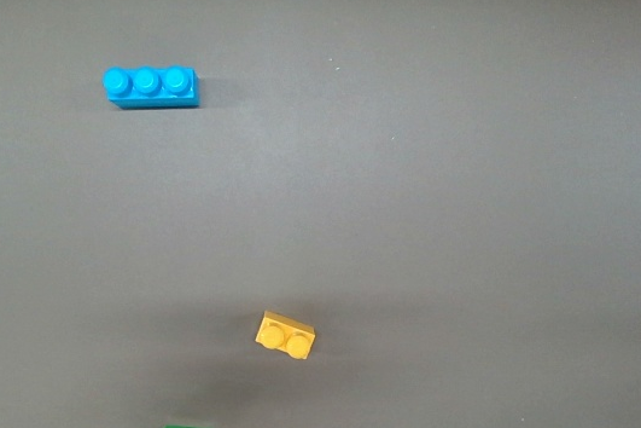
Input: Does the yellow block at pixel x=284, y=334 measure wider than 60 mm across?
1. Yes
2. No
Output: 2
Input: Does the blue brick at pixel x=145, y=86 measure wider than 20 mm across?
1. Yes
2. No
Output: 1
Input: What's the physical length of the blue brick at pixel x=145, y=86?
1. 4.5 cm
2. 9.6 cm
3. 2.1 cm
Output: 2
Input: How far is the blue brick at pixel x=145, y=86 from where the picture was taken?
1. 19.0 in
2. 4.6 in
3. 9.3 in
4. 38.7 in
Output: 1
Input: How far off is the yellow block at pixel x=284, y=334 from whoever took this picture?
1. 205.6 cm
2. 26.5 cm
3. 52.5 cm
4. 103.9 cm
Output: 3
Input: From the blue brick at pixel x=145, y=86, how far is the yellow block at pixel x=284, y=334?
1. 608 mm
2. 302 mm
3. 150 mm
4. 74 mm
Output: 2
